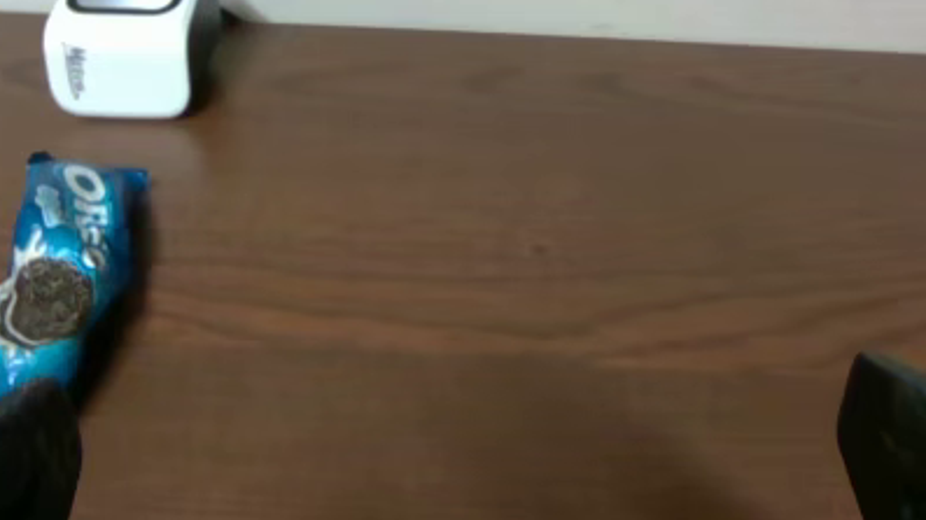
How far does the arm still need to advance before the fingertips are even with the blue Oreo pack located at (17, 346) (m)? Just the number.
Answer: 0.15
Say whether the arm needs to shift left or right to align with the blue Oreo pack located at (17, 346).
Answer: left
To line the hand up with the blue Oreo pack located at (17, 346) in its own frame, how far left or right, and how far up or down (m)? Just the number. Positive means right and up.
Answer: -0.15, -0.10
